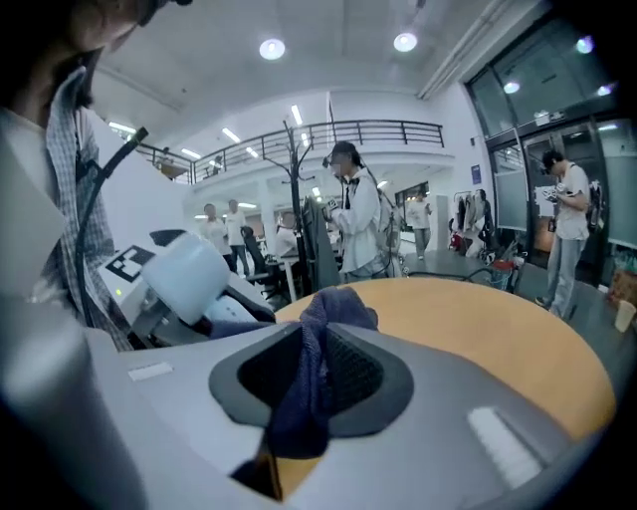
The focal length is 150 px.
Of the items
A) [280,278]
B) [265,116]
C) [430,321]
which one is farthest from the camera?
[265,116]

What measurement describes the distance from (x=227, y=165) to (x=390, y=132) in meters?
4.269

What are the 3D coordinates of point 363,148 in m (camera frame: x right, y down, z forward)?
(1.034, -2.235, 2.896)

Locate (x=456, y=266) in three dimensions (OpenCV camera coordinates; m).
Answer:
(2.572, 0.315, 2.181)

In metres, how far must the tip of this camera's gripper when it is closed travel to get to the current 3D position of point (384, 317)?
0.417

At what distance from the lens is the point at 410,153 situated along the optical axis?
282.2cm

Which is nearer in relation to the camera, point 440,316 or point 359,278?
point 440,316

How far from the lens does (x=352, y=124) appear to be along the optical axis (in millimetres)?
3007

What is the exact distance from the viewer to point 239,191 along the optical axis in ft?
12.134

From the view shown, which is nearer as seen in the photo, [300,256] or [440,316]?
[440,316]

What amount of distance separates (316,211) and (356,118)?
383.6 cm

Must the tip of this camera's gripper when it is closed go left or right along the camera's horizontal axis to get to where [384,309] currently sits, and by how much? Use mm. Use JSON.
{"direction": "right", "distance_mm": 236}

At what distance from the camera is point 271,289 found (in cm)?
218.0

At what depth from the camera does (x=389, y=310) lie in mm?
453

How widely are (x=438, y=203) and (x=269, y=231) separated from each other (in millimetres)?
4362

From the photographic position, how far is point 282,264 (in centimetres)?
180.5

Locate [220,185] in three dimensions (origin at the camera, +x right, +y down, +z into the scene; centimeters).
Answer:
(-257.0, -169.2, 341.2)

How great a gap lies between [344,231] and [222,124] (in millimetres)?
4688

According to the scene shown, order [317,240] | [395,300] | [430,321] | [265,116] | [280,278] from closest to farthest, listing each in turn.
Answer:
[430,321] < [395,300] < [317,240] < [280,278] < [265,116]

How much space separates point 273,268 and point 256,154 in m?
3.254

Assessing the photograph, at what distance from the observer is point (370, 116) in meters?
2.879

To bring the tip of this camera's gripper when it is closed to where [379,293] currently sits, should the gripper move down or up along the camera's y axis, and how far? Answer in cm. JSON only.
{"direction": "down", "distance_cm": 12.6}

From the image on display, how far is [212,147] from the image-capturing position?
132.96 inches

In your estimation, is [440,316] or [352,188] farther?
[352,188]

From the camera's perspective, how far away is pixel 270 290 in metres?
2.173

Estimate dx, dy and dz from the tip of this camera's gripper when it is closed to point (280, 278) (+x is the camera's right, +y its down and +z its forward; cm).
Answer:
(-49.8, 34.1, 188.1)

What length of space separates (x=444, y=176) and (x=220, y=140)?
626.8cm
